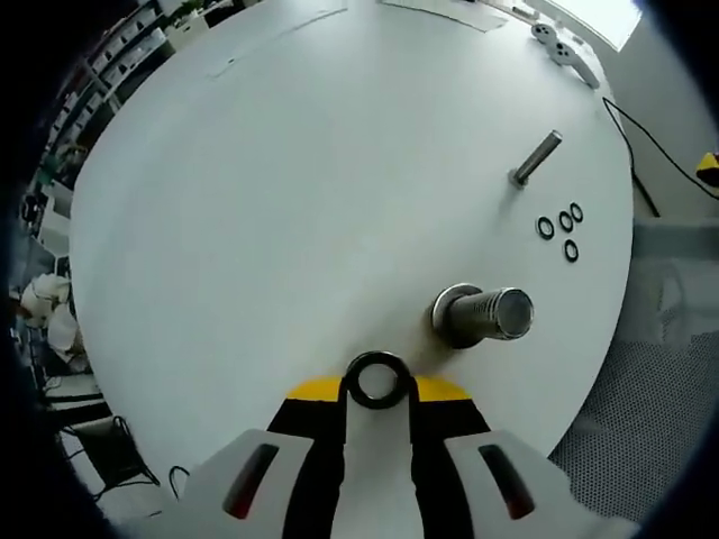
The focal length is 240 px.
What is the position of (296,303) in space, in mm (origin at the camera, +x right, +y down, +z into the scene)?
(-49, 19, 142)

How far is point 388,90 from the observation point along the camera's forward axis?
17.5 cm

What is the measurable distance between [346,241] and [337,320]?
4.9cm

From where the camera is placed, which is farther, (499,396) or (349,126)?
(349,126)

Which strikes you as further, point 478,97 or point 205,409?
point 478,97

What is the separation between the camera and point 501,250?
147mm

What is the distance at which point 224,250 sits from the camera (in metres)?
0.148

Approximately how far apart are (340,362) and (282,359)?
0.038m

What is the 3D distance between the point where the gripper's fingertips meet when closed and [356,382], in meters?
0.015

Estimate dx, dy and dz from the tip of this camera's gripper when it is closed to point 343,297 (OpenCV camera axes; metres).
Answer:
(-0.017, -0.036, 0.018)

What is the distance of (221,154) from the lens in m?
0.165

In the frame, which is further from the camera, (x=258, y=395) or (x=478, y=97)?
(x=478, y=97)

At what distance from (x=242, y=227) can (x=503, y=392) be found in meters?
0.218

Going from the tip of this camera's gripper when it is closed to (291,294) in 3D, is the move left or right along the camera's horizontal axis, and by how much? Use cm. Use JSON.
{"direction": "left", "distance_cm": 5.0}

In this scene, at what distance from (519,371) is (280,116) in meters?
0.284

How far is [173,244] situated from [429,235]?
21.0 cm

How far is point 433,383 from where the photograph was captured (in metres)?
0.094

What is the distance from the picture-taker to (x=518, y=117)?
0.172 metres

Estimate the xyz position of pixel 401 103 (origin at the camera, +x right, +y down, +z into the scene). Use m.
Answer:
(0.024, -0.149, 0.171)

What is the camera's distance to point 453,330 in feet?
0.400

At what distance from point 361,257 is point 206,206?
0.140 metres

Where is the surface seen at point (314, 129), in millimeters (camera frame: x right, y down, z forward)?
(-50, -117, 166)

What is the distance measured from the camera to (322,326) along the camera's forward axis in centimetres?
13.9

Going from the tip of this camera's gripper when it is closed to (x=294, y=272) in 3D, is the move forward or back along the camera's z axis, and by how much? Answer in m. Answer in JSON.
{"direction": "forward", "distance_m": 0.021}

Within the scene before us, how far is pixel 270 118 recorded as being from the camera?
17.0 cm
